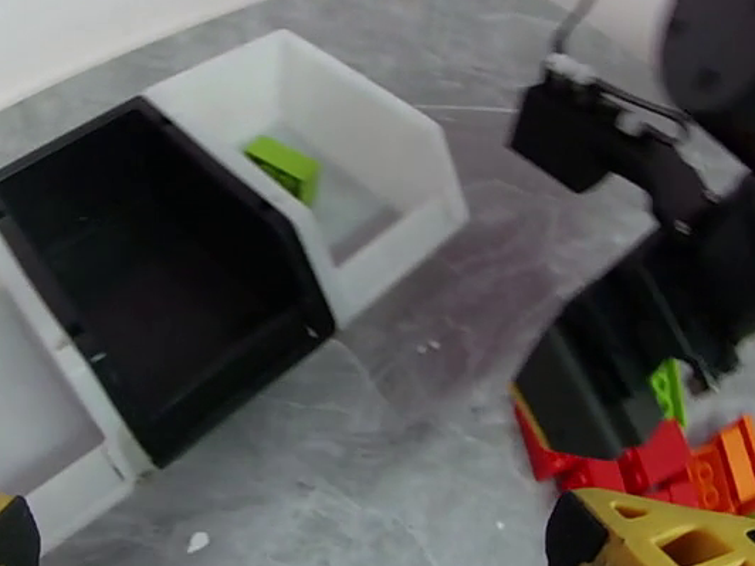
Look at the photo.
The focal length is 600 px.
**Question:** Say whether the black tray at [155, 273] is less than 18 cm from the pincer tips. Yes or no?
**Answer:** no

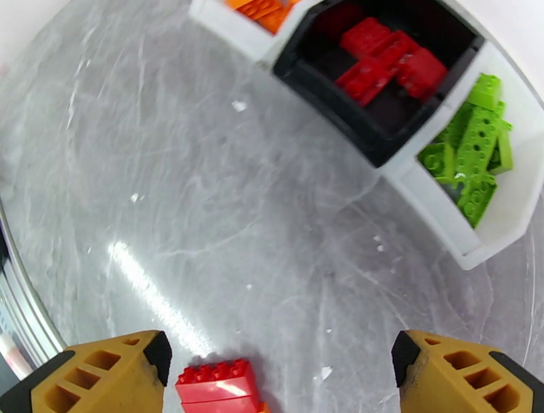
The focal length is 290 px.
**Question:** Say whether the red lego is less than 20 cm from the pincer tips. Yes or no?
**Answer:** yes

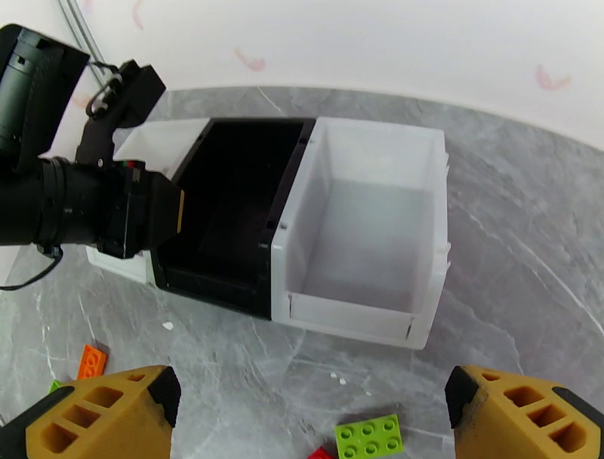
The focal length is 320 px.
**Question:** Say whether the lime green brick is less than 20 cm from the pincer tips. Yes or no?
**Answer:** yes

